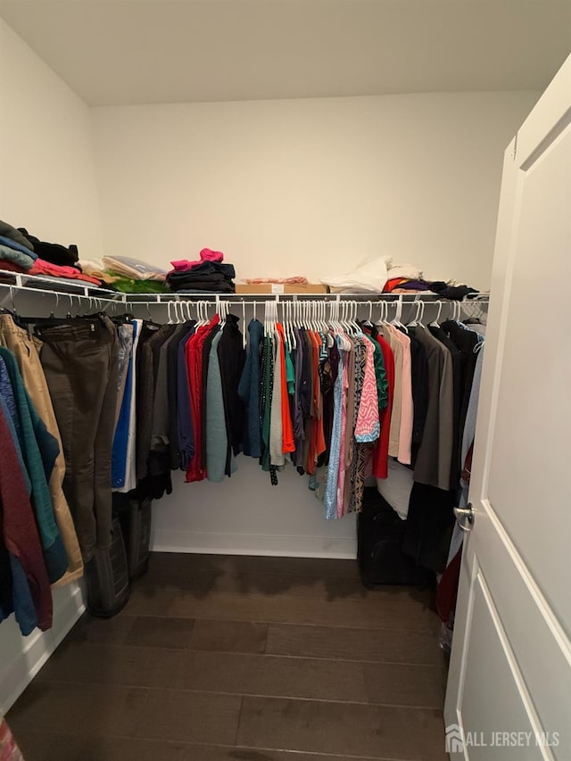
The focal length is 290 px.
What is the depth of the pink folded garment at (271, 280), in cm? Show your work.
Endpoints: (243, 280), (308, 280)
Physical size ~ 36.5 cm
Apparent size = 308 - 243 = 65 px
Distance = focal length * physical size / apparent size = 290 * 36.5 / 65 = 162.8 cm
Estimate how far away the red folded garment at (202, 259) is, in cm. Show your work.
Endpoints: (170, 264), (223, 253)
Physical size ~ 29.5 cm
Apparent size = sqrt((223 - 170)**2 + (264 - 253)**2) = 54 px
Distance = focal length * physical size / apparent size = 290 * 29.5 / 54 = 158.4 cm
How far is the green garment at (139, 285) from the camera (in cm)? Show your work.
Endpoints: (110, 285), (168, 286)
Physical size ~ 31.8 cm
Apparent size = sqrt((168 - 110)**2 + (286 - 285)**2) = 58 px
Distance = focal length * physical size / apparent size = 290 * 31.8 / 58 = 159.0 cm
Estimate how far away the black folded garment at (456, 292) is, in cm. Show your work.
Endpoints: (428, 287), (478, 295)
Physical size ~ 25.2 cm
Apparent size = sqrt((478 - 428)**2 + (295 - 287)**2) = 51 px
Distance = focal length * physical size / apparent size = 290 * 25.2 / 51 = 143.3 cm
